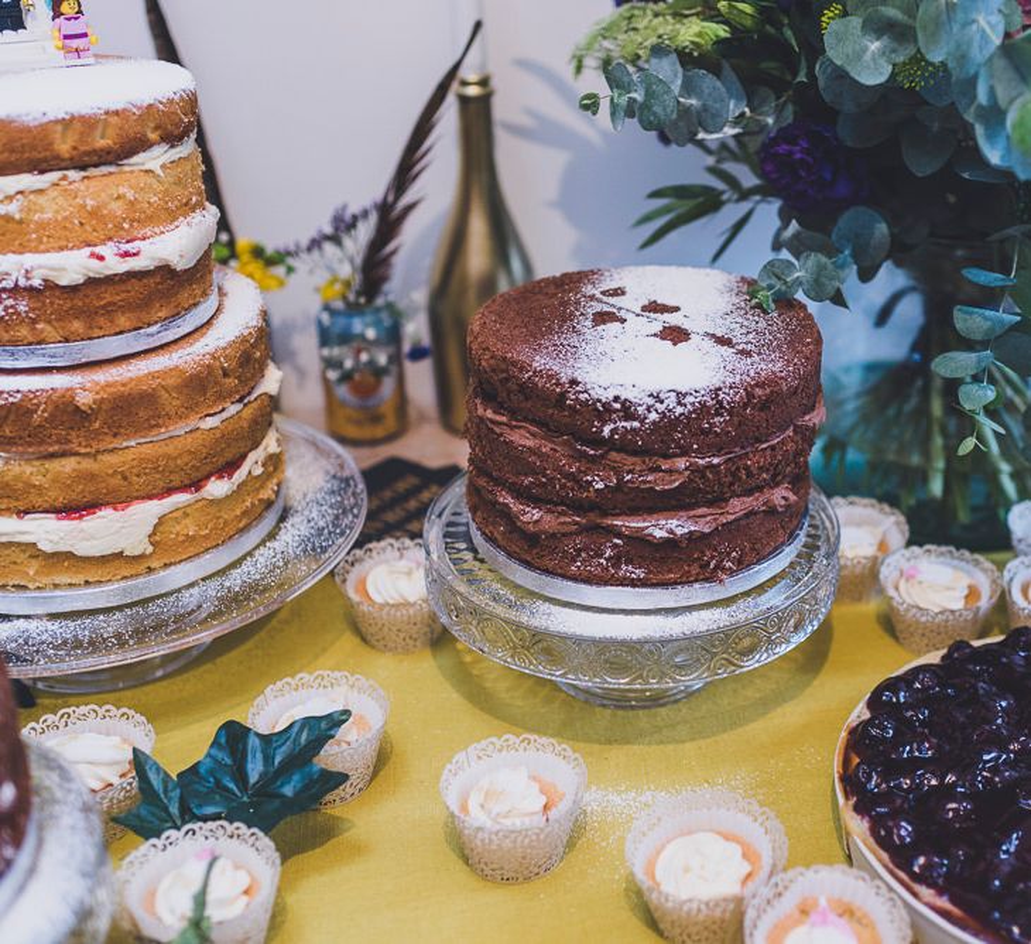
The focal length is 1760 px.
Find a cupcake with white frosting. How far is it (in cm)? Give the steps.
Pixel: (826, 910)
Endpoints: (747, 909), (904, 910)
Size in the image = √((904 − 747)² + (910 − 909)²) = 157 px
Physical size ≈ 7.5 cm
Distance from the camera = focal length × physical size ÷ size in the image = 1760 × 7.5 ÷ 157 = 84.1 cm
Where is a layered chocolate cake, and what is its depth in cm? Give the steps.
Pixel: (640, 423)
Endpoints: (468, 431), (821, 417)
Size in the image = √((821 − 468)² + (431 − 417)²) = 353 px
Physical size ≈ 19.2 cm
Distance from the camera = focal length × physical size ÷ size in the image = 1760 × 19.2 ÷ 353 = 95.7 cm
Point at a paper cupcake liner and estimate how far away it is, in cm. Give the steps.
Pixel: (516, 840)
Endpoints: (503, 881), (527, 735)
Size in the image = √((527 − 503)² + (881 − 735)²) = 148 px
Physical size ≈ 7.7 cm
Distance from the camera = focal length × physical size ÷ size in the image = 1760 × 7.7 ÷ 148 = 91.6 cm
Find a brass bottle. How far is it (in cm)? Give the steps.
Pixel: (472, 249)
Endpoints: (452, 430), (489, 77)
Size in the image = √((489 − 452)² + (430 − 77)²) = 355 px
Physical size ≈ 26.7 cm
Distance from the camera = focal length × physical size ÷ size in the image = 1760 × 26.7 ÷ 355 = 132.4 cm
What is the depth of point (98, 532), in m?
0.999
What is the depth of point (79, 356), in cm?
98.5
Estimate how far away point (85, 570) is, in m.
1.014
